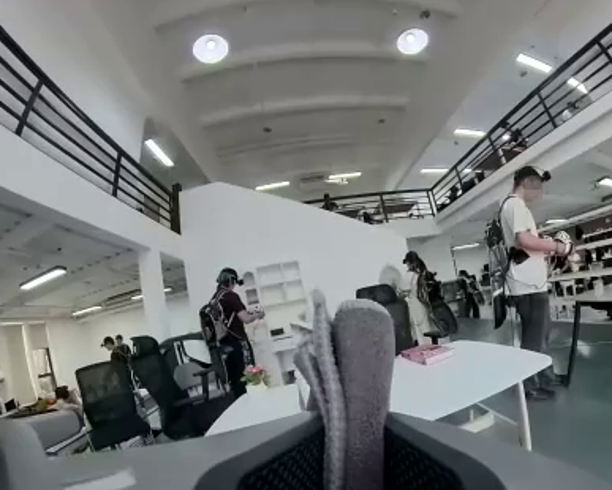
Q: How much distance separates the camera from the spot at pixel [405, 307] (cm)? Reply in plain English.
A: The distance from the camera to the spot at pixel [405, 307] is 172.1 centimeters.
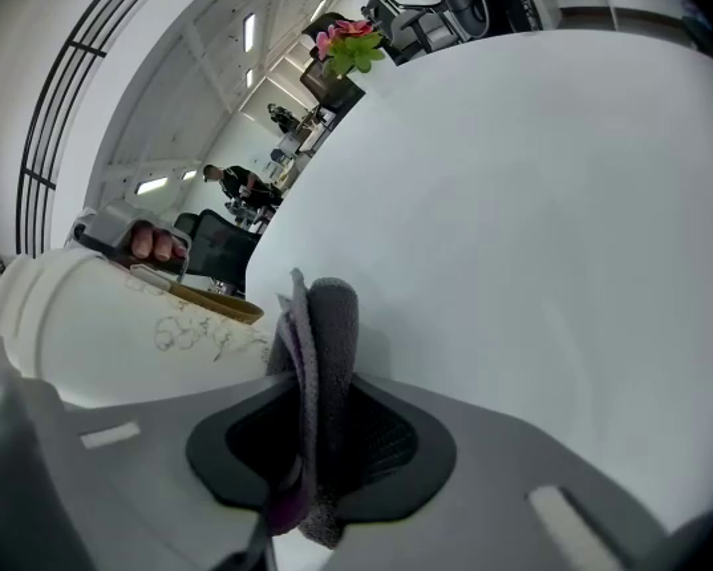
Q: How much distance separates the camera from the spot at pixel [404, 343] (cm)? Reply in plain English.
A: The distance from the camera to the spot at pixel [404, 343] is 11.4 centimeters.
